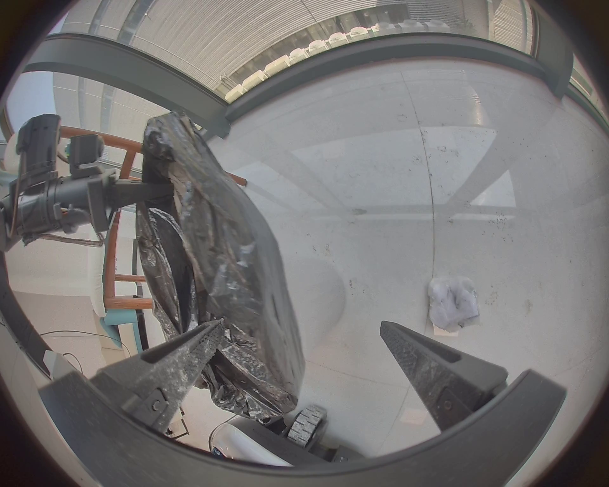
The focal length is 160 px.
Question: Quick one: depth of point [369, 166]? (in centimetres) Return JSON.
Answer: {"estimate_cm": 36.2}

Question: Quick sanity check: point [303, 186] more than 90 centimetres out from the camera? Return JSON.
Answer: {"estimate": false}

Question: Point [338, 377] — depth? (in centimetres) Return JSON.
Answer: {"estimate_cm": 34.7}

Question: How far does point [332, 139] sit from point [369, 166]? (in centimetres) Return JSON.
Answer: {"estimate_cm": 14.3}

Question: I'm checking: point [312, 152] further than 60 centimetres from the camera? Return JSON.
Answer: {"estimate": false}

